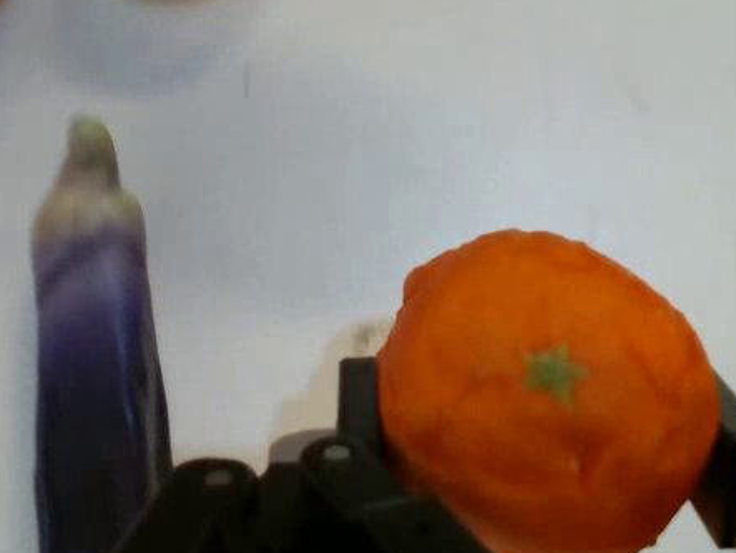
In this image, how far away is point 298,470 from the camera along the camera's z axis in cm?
13.9

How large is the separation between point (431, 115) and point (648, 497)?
7.02 inches

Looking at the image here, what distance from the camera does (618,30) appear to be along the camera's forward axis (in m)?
0.304

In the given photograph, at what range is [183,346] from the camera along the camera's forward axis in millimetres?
295

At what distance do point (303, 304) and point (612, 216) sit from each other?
95 millimetres

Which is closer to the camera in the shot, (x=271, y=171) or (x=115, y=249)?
(x=115, y=249)

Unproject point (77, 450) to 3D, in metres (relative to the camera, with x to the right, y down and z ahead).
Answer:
(-0.074, 0.044, 0.258)

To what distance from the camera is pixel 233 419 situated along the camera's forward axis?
11.52 inches

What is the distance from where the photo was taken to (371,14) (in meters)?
0.305

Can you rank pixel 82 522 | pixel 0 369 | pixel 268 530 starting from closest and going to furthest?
pixel 268 530 < pixel 82 522 < pixel 0 369

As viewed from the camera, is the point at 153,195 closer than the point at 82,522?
No

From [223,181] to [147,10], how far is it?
5.9 cm

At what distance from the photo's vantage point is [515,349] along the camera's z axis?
0.487 feet

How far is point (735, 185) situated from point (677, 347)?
166mm

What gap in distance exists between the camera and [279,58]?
30.4 cm

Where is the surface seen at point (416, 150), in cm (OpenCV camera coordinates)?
(1.5, -3.8, 30.1)

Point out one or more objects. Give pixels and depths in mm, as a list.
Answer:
- round orange (550, 396): 144 mm
- smooth purple eggplant (97, 364): 259 mm

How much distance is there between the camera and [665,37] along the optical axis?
0.998ft
